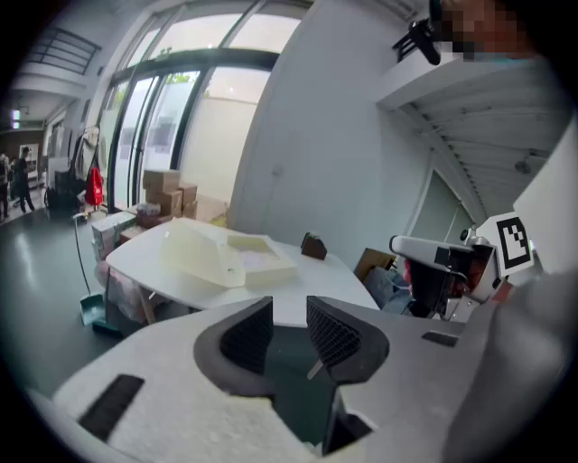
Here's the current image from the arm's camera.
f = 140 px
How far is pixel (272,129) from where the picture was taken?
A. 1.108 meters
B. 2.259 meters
A
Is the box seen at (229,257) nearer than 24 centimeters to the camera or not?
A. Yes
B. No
B
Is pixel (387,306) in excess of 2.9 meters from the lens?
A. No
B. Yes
A
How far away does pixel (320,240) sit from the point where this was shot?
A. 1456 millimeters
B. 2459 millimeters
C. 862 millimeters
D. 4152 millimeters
C
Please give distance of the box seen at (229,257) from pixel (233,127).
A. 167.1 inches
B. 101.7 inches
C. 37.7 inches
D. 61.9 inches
D
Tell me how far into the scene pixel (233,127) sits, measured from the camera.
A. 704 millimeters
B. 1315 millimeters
B
